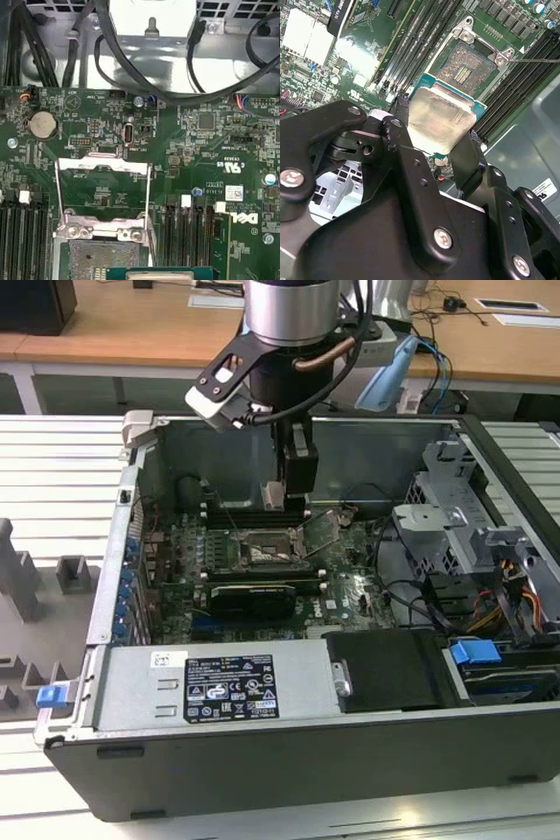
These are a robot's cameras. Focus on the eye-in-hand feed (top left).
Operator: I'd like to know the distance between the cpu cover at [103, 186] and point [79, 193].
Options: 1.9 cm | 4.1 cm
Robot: 1.9 cm
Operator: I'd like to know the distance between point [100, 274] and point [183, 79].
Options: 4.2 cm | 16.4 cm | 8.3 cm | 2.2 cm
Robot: 16.4 cm
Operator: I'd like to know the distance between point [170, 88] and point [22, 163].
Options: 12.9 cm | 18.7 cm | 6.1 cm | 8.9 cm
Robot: 12.9 cm
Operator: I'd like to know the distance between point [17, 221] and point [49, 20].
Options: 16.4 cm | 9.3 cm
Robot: 16.4 cm
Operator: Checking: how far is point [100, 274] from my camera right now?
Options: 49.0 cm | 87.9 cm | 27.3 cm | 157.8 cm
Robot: 27.3 cm
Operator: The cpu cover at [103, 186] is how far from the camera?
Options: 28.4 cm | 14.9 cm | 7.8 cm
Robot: 28.4 cm
